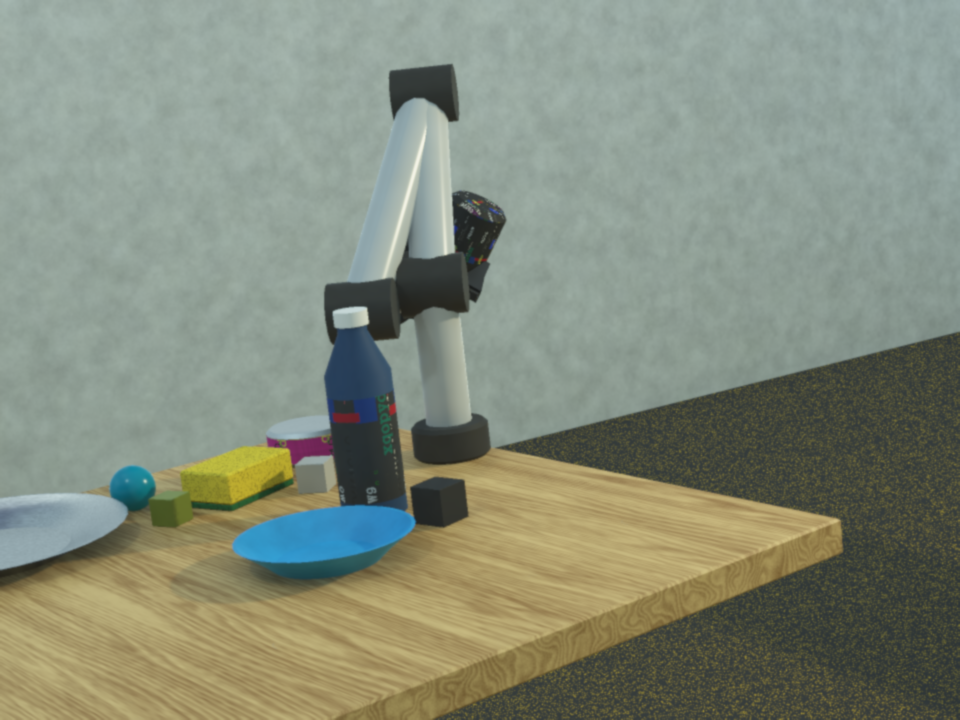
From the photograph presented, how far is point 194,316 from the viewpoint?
4368mm

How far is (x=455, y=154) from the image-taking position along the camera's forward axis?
184.60 inches

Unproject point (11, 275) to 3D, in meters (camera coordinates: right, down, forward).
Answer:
(-1.112, -0.201, 4.126)

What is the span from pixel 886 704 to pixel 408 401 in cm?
207.8

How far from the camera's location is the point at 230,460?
1657 millimetres

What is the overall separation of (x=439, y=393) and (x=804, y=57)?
12.531ft

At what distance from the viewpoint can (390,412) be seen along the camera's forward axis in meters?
1.53

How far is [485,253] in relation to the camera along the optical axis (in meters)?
1.96

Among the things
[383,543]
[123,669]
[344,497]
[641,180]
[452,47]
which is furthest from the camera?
[641,180]

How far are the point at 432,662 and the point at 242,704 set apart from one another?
0.13m

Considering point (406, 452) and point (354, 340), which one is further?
point (406, 452)

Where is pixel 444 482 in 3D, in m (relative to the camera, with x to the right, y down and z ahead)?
(-0.031, 0.106, 1.501)

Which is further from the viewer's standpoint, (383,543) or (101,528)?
(101,528)

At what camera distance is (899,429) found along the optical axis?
4.58m

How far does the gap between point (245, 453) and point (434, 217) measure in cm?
29.4

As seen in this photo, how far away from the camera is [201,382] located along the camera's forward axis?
14.429ft

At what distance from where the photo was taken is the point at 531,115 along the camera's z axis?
15.730 feet

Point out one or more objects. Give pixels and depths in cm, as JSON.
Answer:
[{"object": "plate", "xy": [324, 540], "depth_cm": 147.1}, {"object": "block", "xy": [170, 509], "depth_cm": 157.6}]
